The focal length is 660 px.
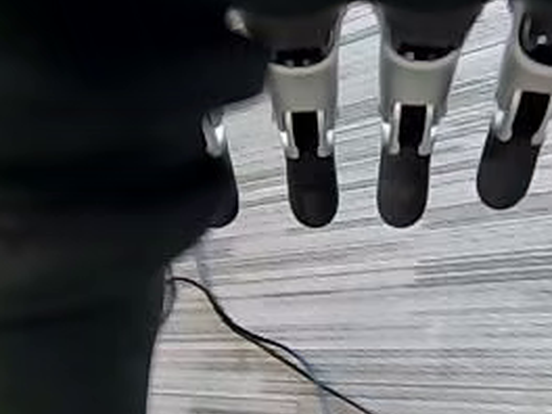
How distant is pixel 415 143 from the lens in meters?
0.154

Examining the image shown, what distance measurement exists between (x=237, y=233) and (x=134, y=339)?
0.862 metres

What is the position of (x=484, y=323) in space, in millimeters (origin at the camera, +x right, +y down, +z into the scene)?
(215, 118, 664)

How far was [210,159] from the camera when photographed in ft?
0.224

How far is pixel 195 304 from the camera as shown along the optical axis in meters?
0.929

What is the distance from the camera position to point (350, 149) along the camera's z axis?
0.859 metres

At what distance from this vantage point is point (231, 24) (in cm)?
6.6

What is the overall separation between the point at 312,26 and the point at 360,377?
0.664 meters

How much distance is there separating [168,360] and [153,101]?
904 mm

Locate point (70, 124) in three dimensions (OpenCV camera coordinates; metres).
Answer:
(-0.016, -0.006, 0.054)

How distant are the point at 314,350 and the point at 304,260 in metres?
0.122

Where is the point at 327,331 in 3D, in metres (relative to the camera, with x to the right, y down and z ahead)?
(0.062, 0.148, 0.775)

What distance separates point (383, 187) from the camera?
180mm

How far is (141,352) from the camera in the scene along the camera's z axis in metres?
0.067

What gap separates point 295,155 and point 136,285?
105mm

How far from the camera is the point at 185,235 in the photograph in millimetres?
66

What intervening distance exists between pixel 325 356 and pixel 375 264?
0.407 feet

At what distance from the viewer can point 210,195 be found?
0.220 feet
